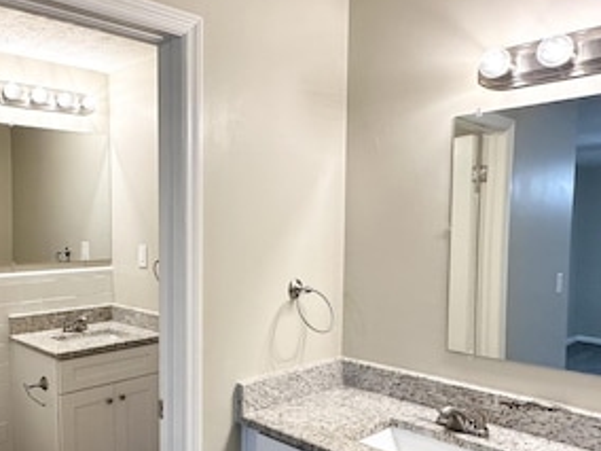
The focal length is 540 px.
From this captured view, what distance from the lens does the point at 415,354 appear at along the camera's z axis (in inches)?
77.1

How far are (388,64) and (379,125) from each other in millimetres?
208

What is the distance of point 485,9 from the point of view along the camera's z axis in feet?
6.09

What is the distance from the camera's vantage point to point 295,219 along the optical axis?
1923 mm

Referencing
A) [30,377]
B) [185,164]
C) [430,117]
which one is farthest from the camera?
[30,377]

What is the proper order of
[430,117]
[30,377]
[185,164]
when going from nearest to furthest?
[185,164]
[430,117]
[30,377]

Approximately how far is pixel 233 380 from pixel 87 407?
1167 mm

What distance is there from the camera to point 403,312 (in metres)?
1.99

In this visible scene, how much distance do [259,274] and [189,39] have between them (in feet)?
2.47

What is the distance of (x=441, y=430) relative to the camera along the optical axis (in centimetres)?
171

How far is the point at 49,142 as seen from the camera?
9.56 ft

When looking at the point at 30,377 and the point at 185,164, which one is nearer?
the point at 185,164

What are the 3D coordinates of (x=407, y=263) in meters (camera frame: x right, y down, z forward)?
(0.34, 0.15, 1.99)

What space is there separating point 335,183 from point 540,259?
0.71m

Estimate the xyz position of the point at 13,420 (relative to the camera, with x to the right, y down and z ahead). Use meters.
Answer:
(-1.57, 1.07, 2.62)

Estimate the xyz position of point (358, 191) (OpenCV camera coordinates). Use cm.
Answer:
(19, -11, 210)

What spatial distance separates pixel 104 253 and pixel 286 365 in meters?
1.71

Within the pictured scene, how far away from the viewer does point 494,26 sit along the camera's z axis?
1841mm

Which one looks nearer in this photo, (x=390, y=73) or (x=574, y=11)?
(x=574, y=11)

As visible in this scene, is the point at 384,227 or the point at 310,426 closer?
the point at 310,426

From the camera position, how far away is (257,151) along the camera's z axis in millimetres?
1777

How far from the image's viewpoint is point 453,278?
1.89 meters

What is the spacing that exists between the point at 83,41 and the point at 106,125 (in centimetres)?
65
